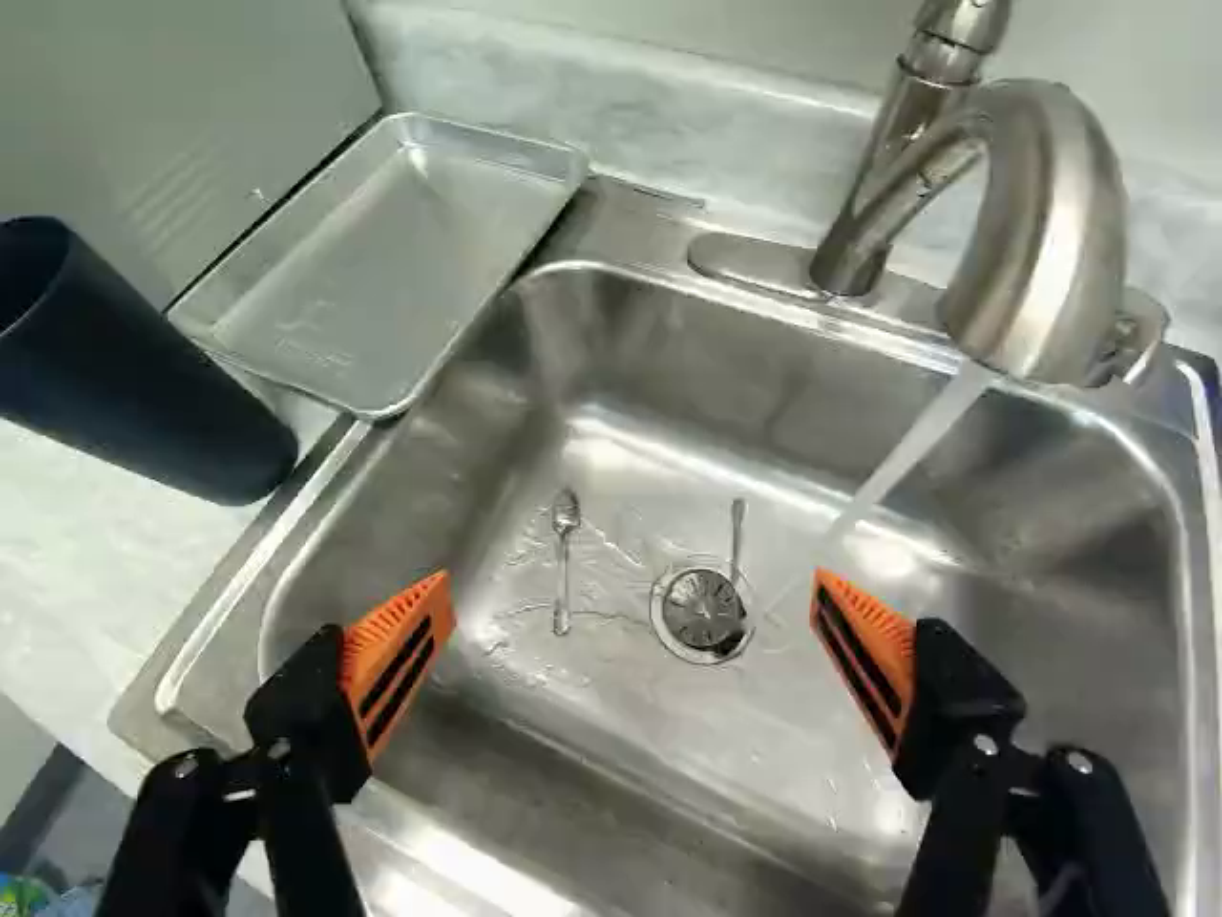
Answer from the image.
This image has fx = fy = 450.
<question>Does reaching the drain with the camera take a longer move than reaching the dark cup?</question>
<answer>yes</answer>
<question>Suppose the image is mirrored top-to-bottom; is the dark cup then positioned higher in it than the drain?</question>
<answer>no</answer>
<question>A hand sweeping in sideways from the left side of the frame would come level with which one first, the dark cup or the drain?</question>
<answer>the dark cup</answer>
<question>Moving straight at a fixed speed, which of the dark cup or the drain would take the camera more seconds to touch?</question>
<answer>the drain</answer>
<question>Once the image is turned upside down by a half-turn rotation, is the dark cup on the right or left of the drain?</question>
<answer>right</answer>
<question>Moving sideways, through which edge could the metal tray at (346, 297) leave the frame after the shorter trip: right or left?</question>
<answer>left</answer>
